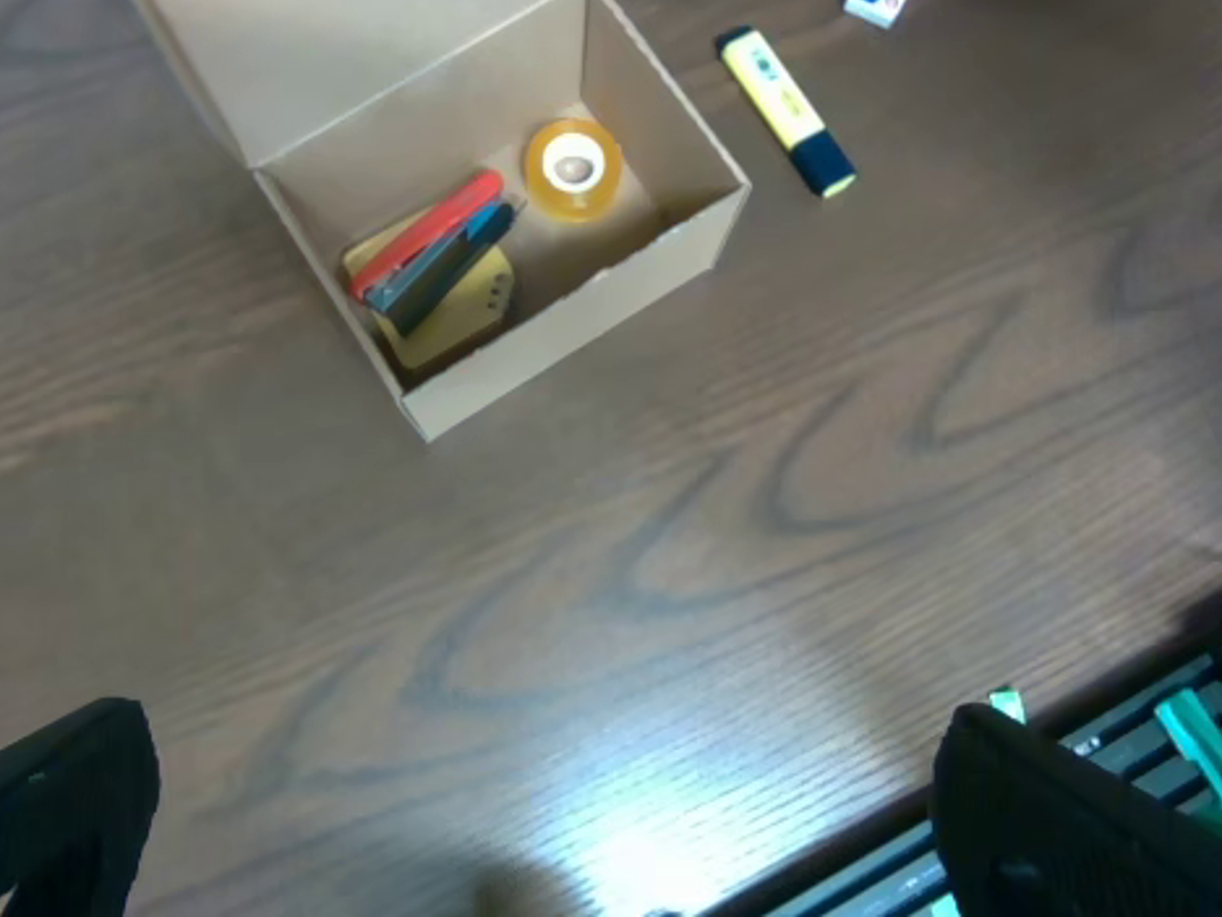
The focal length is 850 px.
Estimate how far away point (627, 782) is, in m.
0.439
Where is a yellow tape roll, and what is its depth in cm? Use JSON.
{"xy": [573, 155], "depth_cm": 48.6}
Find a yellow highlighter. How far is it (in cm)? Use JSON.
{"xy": [742, 45], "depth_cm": 49.9}
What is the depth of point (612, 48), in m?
0.427
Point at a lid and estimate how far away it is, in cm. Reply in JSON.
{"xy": [296, 43], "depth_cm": 41.5}
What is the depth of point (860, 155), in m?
0.501
